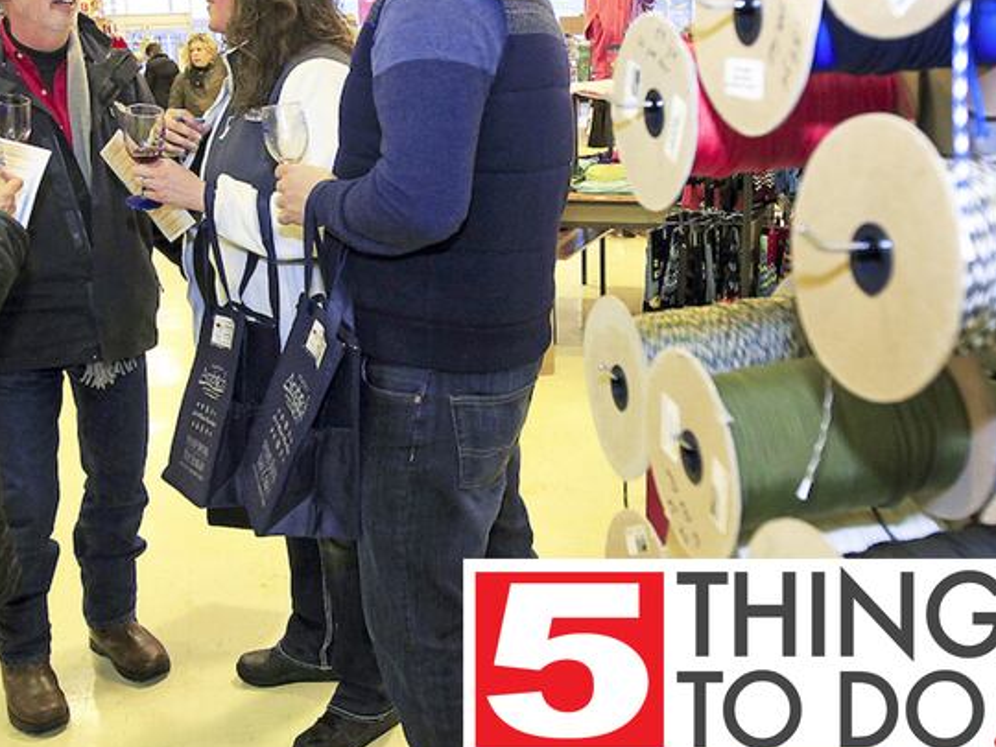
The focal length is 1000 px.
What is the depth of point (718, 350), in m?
0.904
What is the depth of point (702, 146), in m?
0.843
